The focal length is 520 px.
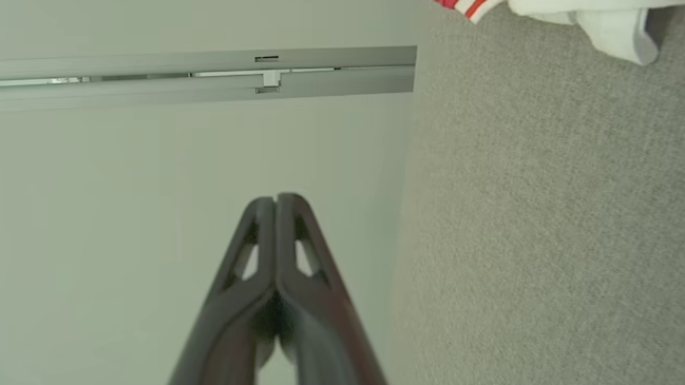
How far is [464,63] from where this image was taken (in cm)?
27.5

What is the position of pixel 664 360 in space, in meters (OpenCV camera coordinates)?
(0.097, 0.051, 0.176)

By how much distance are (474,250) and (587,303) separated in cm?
8.0

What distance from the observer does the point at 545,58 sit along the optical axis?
21.1 centimetres

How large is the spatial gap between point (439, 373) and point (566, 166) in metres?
0.193

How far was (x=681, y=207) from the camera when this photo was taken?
0.536 feet

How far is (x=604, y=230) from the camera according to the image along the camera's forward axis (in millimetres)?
193

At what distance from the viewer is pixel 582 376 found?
0.701ft

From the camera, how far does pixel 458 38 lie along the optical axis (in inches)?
11.04

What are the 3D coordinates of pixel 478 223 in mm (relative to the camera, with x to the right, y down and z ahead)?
(66, 15, 275)

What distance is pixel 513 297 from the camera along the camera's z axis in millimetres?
251

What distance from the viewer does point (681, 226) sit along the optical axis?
0.164m

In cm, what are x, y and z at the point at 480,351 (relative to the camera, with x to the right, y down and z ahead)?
(7.0, 8.3, 29.1)

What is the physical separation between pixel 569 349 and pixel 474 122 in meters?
0.110

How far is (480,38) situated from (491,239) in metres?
0.096

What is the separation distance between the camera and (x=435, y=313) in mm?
351

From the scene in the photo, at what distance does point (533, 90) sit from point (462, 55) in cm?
6.5

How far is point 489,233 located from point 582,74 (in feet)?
0.310
